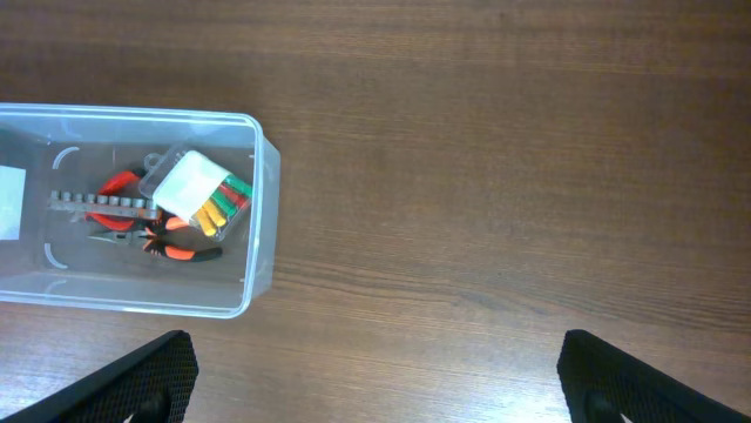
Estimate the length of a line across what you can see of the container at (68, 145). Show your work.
Physical span ≈ 18.9 cm
Opposite edges: (132, 310), (141, 108)
Span in the image = √((141 - 132)² + (310 - 108)²) = 202 px
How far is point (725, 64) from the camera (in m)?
0.421
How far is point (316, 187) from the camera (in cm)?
44.1
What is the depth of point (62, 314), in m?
0.451
